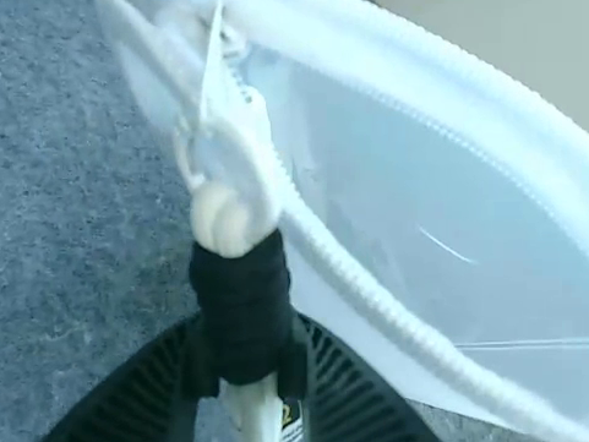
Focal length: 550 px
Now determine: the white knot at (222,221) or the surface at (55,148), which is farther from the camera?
the surface at (55,148)
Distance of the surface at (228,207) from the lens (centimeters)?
about 10 cm
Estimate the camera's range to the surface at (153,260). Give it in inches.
about 10 in
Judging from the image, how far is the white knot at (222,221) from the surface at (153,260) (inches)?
about 7 in
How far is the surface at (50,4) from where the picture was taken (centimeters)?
about 33 cm
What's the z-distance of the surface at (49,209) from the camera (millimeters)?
about 255 mm
